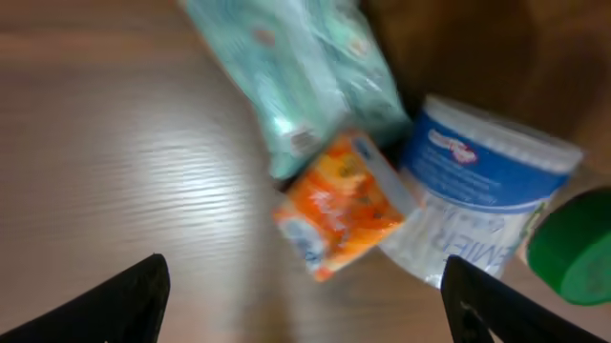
Prompt: To push the white-lidded jar away from the small orange packet seen at (348,204), should I put my hand on the left or right side of the white-lidded jar, as seen from the camera?
Response: Left.

Prompt: Counting the small orange packet seen at (348,204) and the white-lidded jar, how many lie further left in the image than the white-lidded jar: none or one?
Response: One.

